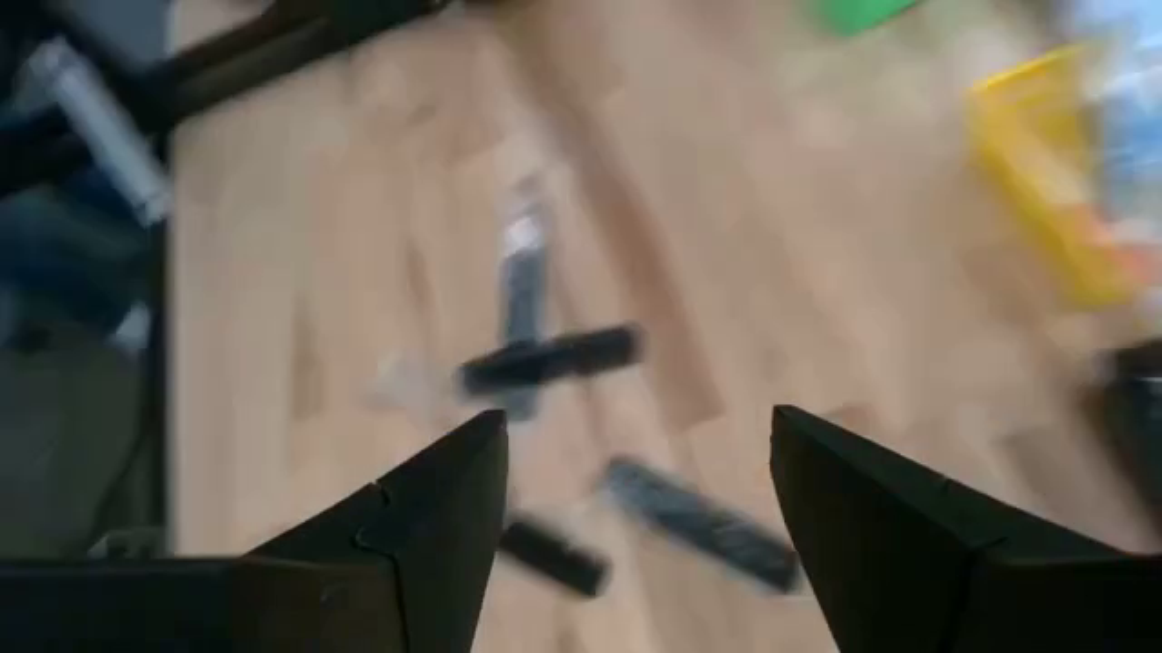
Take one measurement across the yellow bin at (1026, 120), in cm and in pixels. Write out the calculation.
Real size ≈ 14.4 cm
Edge pixels: (1017, 67), (1079, 302)
Size in the image = √((1079 − 1017)² + (302 − 67)²) = 243 px
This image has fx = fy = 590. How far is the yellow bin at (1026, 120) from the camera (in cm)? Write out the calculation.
Distance = focal length × real size / size in the image = 590 × 14.4 / 243 = 35.0 cm
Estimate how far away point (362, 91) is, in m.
0.538
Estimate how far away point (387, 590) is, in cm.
5.6
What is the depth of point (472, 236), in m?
0.457
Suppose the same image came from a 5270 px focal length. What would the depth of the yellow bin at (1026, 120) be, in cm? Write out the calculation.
Distance = focal length × real size / size in the image = 5270 × 14.4 / 243 = 312.3 cm
